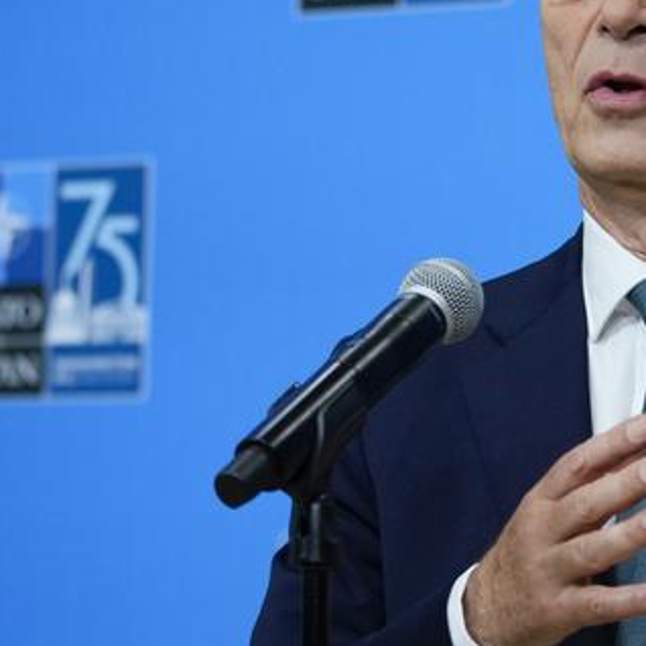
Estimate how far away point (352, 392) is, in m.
4.716
